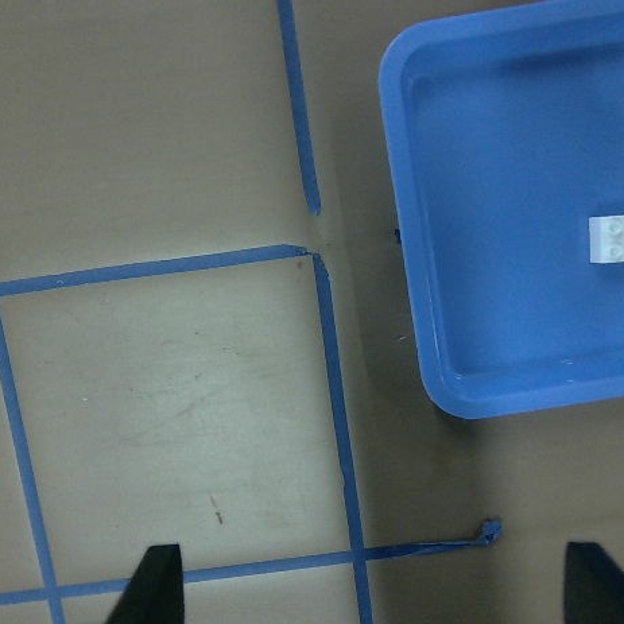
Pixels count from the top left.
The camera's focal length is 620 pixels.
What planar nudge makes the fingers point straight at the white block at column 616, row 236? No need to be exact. I'd say 183 mm to the right and 88 mm up.
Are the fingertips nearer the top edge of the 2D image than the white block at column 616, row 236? No.
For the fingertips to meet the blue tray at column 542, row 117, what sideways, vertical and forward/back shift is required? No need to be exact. 135 mm to the right, 170 mm up and 298 mm forward.
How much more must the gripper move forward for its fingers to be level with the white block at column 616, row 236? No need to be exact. 281 mm forward.
